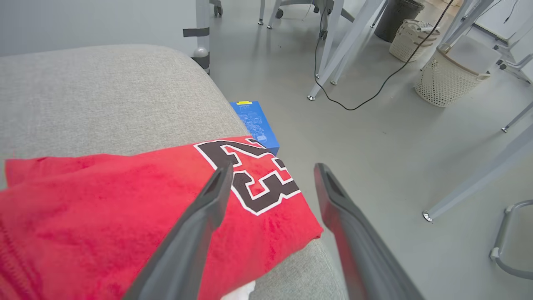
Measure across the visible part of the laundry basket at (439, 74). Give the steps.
Real size ~ 29.4 cm
Endpoints: (425, 64), (466, 93)
Apparent size = sqrt((466 - 425)**2 + (93 - 64)**2) = 50 px
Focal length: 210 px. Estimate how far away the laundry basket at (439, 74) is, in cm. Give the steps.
Depth = focal length * real size / apparent size = 210 * 29.4 / 50 = 123.5 cm
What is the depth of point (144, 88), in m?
0.268
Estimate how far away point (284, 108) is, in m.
1.050
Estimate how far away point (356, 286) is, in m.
0.061
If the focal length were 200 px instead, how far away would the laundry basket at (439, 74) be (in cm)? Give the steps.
Depth = focal length * real size / apparent size = 200 * 29.4 / 50 = 117.6 cm
